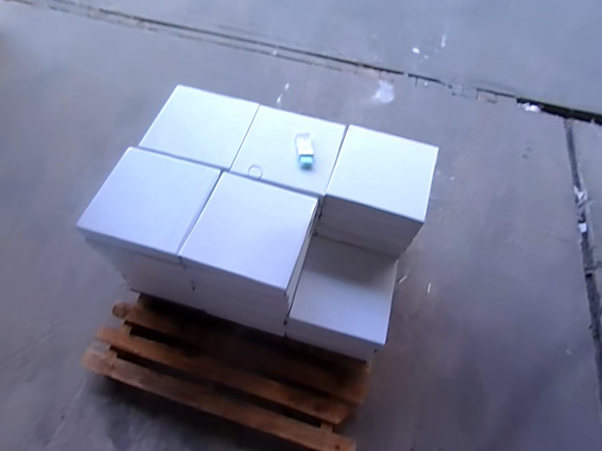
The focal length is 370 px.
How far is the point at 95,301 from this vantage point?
1.552 metres

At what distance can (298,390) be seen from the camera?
4.502 ft

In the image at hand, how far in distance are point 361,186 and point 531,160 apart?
4.866ft

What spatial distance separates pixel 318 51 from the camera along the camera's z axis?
2613mm

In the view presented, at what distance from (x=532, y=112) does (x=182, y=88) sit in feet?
7.376

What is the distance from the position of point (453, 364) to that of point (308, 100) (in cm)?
162.8

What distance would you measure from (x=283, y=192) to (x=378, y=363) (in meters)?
0.831

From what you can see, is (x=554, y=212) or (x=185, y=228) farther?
(x=554, y=212)

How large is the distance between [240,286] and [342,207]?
0.481m

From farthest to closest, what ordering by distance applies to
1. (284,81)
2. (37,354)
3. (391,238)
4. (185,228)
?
1. (284,81)
2. (37,354)
3. (391,238)
4. (185,228)

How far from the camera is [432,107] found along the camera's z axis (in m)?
2.335

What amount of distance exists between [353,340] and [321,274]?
0.280 meters

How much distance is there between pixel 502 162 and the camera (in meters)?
2.128

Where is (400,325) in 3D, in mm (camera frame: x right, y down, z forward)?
(416, 420, 1573)

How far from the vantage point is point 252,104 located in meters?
1.367

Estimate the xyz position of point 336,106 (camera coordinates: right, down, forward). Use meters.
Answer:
(0.213, -0.723, 2.267)

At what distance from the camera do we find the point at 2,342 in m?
1.503

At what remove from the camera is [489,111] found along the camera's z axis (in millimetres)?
2381

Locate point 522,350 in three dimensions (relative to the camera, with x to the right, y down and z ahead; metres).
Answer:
(0.911, 0.515, 1.544)

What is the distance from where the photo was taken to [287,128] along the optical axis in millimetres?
1309

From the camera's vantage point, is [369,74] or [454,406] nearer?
[454,406]

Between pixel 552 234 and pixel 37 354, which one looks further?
pixel 552 234

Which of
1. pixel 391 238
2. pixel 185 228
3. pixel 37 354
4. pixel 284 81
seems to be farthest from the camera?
pixel 284 81
